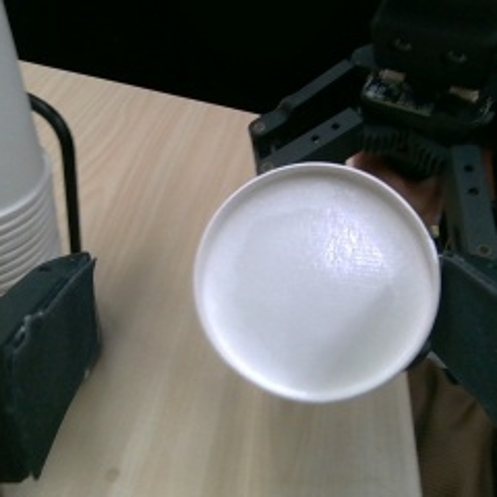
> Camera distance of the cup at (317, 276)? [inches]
Approx. 4.0 inches
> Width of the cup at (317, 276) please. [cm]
Approx. 5.3 centimeters
